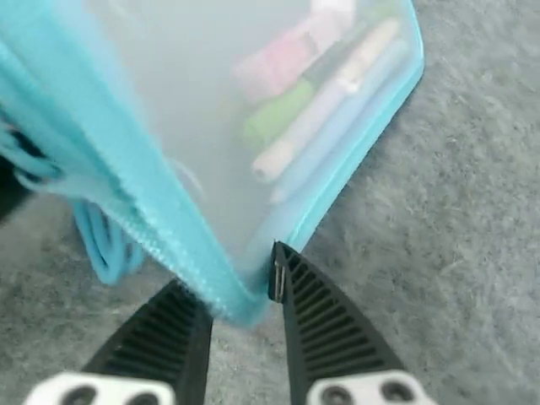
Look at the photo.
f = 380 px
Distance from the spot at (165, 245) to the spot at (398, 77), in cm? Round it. 17
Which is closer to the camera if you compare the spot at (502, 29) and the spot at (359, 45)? spot at (359, 45)
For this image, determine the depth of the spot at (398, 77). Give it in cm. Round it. 21
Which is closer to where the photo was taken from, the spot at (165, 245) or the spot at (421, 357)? spot at (165, 245)
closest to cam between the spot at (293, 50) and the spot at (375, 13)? spot at (293, 50)
